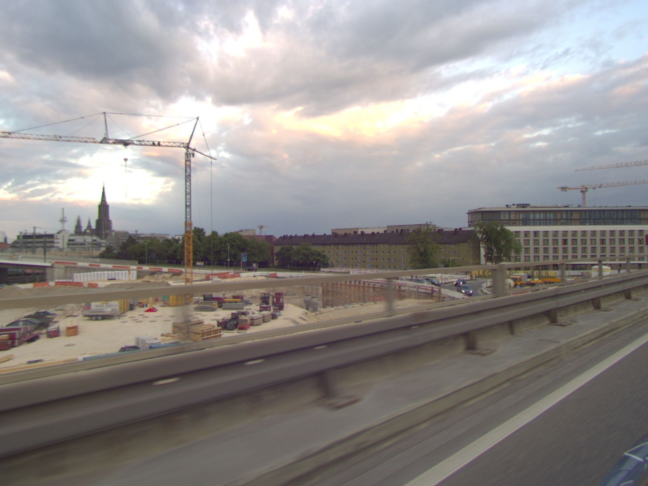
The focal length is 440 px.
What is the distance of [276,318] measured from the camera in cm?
5438

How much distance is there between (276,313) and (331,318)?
10.7m

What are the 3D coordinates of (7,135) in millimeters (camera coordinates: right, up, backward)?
(-57860, 18845, -74879)

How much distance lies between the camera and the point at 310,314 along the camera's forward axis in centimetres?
5984

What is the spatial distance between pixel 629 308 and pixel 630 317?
26.4 inches

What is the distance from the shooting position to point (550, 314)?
7396mm

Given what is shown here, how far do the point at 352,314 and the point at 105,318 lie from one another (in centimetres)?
3474

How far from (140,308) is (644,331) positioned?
63.4 meters

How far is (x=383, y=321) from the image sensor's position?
61.2 meters

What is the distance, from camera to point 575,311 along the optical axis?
26.8 feet

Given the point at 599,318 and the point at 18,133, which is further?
the point at 18,133

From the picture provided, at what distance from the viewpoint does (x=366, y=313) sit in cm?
6757

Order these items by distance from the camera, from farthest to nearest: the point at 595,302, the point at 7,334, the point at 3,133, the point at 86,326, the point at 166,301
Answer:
the point at 3,133
the point at 166,301
the point at 86,326
the point at 7,334
the point at 595,302

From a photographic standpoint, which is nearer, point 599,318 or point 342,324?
point 599,318

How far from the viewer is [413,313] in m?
68.1

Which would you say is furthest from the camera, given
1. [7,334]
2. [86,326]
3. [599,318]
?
[86,326]

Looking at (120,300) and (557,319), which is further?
(120,300)

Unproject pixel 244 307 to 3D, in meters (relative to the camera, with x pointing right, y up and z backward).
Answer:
(-11.44, -8.82, -61.34)

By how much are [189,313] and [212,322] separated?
7.80 m

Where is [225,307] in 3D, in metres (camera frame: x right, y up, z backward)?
(-14.07, -8.81, -60.93)

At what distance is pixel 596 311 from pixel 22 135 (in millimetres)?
92030

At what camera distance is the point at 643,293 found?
38.0 ft

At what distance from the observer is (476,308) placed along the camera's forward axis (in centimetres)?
6164
